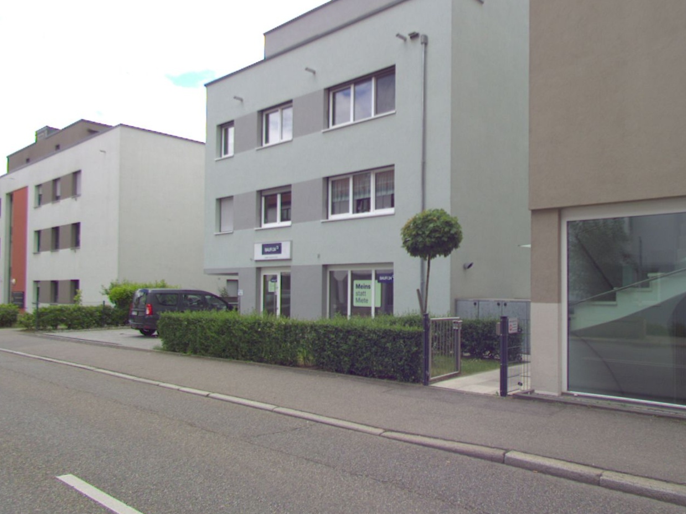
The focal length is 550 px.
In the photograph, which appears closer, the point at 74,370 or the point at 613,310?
the point at 613,310

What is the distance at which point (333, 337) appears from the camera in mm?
9729

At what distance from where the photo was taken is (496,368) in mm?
10009

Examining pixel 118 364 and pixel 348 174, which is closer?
pixel 118 364

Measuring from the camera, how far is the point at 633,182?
6.68 meters

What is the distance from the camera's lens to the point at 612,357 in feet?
27.2

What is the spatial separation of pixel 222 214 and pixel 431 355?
1468cm

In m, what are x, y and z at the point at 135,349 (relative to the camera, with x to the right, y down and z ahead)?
(-5.54, 2.42, 15.18)

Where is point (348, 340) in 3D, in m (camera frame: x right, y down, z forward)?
(0.11, 1.41, 9.56)

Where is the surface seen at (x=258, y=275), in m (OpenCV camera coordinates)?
(-2.91, 0.63, 19.54)

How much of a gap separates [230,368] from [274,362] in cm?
88

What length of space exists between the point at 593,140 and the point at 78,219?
1167 inches

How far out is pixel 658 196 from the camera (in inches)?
256

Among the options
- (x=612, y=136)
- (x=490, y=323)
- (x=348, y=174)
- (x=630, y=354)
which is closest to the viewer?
(x=612, y=136)

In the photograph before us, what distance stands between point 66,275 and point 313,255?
20519 millimetres

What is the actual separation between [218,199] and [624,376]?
53.1ft

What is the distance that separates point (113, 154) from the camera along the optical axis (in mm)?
28094

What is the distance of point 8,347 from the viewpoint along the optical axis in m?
17.4

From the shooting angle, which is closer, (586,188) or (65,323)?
(586,188)

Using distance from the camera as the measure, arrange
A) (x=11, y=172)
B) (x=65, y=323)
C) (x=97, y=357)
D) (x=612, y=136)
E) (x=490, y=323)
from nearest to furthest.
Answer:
(x=612, y=136) < (x=490, y=323) < (x=97, y=357) < (x=65, y=323) < (x=11, y=172)

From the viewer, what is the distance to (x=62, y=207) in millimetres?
32780

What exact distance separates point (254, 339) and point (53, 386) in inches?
143

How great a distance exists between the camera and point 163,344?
16.5 m
